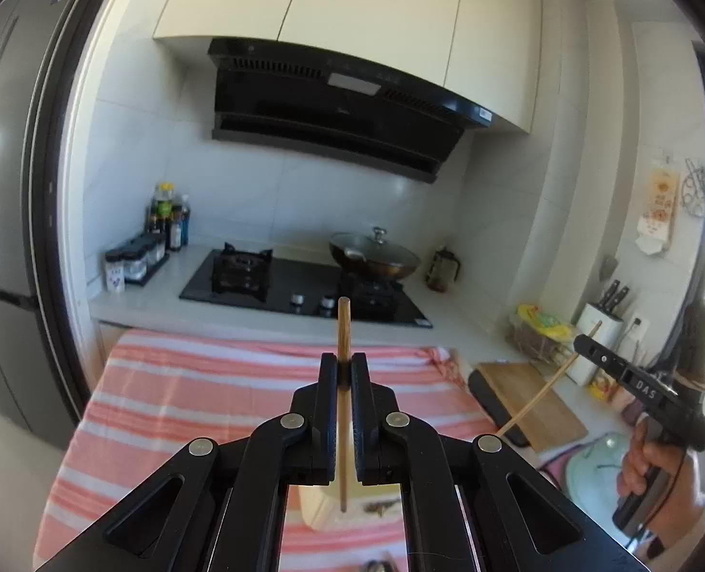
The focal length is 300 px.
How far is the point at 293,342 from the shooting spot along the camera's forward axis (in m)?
0.699

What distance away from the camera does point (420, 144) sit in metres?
0.998

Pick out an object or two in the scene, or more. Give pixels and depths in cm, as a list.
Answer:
- pink-and-white striped tablecloth [199,401]: 48.3 cm

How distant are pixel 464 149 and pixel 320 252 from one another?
2.673 feet

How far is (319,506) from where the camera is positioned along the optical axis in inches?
11.39

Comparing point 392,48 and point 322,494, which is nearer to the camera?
point 322,494

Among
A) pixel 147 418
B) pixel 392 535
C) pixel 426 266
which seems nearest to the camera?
pixel 392 535

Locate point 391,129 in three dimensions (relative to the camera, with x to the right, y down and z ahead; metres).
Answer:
(0.143, -0.557, 0.946)

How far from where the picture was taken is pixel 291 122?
2.953ft

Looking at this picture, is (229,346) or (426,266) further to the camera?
(426,266)

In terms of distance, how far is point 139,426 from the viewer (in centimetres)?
37.5

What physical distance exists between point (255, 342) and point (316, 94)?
781 mm

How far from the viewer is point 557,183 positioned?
798 millimetres

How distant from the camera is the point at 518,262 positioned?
0.897 metres

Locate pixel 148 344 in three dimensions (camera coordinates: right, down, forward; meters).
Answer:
(-0.470, 0.135, 0.560)

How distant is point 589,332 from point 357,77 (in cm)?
106.7

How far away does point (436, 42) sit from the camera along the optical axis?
2.131 ft

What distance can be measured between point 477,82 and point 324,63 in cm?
48.5
